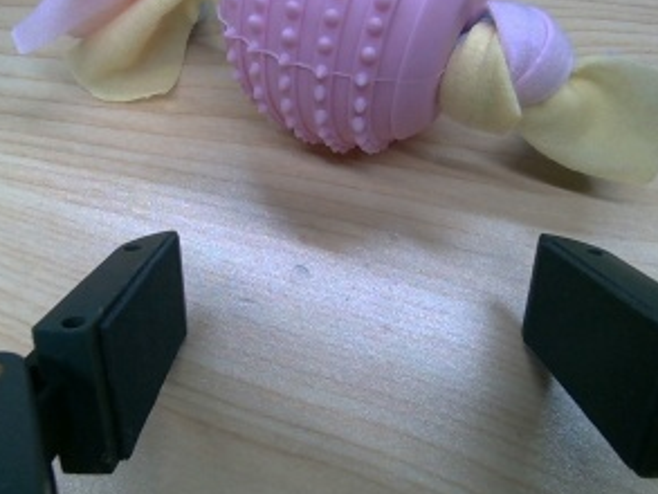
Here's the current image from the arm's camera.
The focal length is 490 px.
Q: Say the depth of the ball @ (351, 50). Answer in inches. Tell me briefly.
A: Around 3.4 inches.
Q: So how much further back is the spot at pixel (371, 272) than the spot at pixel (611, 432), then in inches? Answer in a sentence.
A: That's about 1.5 inches.
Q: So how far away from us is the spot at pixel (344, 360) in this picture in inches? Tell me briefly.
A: Maybe 3.9 inches.
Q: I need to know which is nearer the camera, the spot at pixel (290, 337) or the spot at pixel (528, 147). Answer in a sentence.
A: That would be the spot at pixel (290, 337).
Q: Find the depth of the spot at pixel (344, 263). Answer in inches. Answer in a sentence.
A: It's roughly 4.3 inches from the lens.
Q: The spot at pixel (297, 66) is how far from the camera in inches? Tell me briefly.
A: Somewhere near 3.6 inches.
